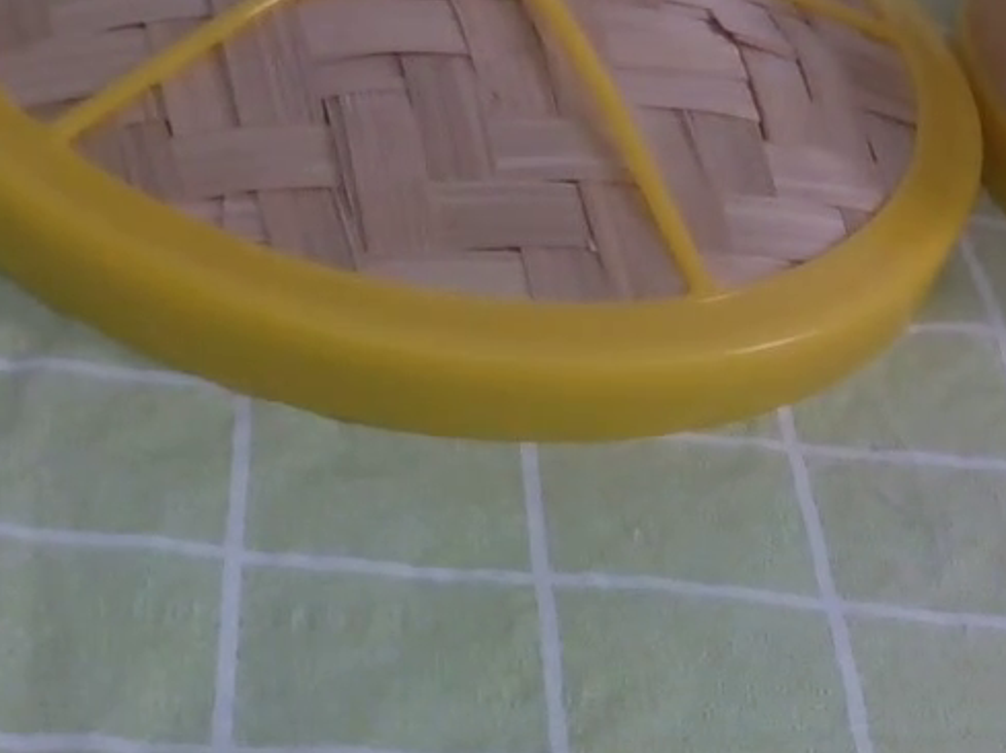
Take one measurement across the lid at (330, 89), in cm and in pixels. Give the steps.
True size: about 17.9 cm
Opposite edges: (1, 89), (914, 89)
Apparent size = 914 - 1 = 913 px
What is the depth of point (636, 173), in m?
0.323
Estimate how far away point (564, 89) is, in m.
0.330
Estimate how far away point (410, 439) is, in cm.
30.4
